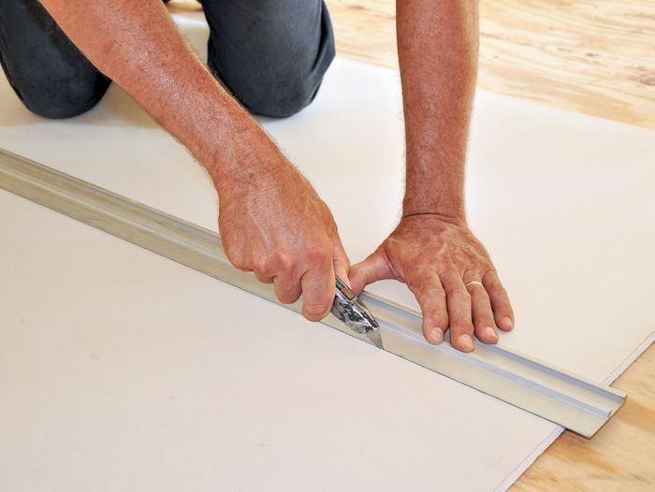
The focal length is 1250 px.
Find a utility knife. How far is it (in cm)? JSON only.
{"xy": [356, 313], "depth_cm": 123.1}
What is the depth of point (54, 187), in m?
1.575
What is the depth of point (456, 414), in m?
1.189
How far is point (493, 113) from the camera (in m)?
1.816
